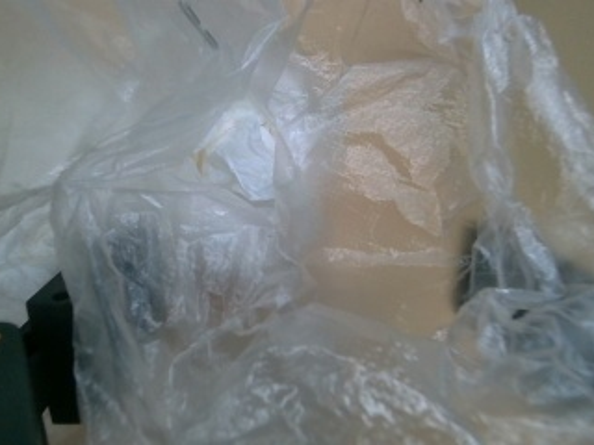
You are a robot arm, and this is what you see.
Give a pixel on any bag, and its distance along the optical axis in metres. (355, 186), 0.196 m
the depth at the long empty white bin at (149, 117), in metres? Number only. Not in the image.
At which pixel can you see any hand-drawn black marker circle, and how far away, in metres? Hand-drawn black marker circle not visible.
